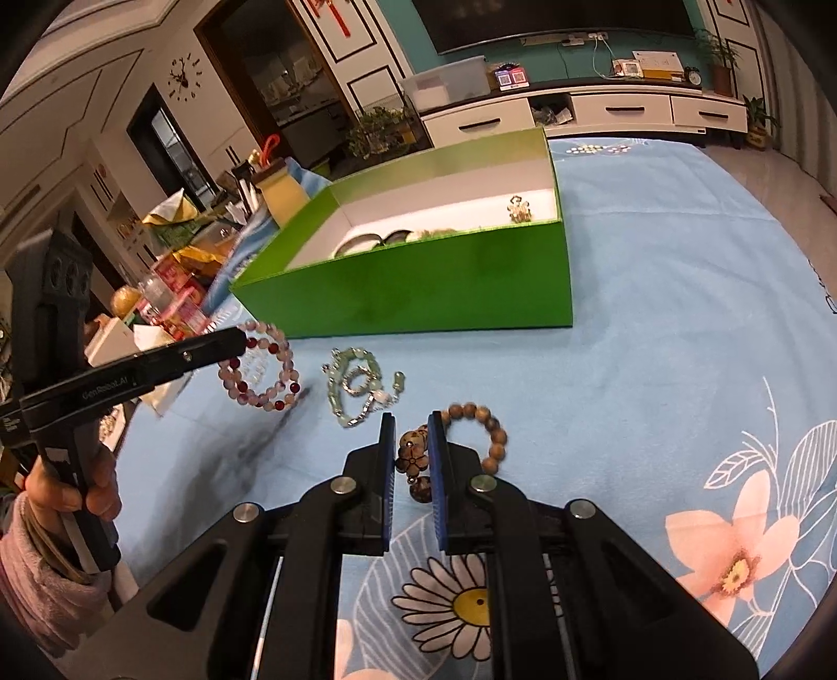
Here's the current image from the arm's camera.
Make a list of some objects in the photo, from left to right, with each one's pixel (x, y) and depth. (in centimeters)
green potted plant: [380, 131], 169.5 cm
clear plastic storage bin: [448, 84], 132.8 cm
green box: [510, 269], 16.4 cm

